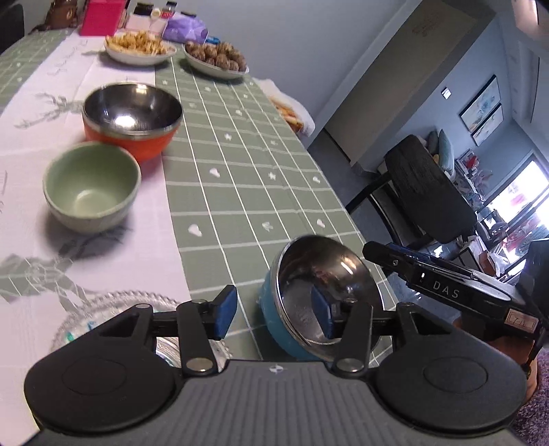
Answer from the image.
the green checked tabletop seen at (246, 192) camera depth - 14.1 inches
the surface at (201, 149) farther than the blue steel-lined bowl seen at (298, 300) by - 4.3 inches
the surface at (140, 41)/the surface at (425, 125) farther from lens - the surface at (425, 125)
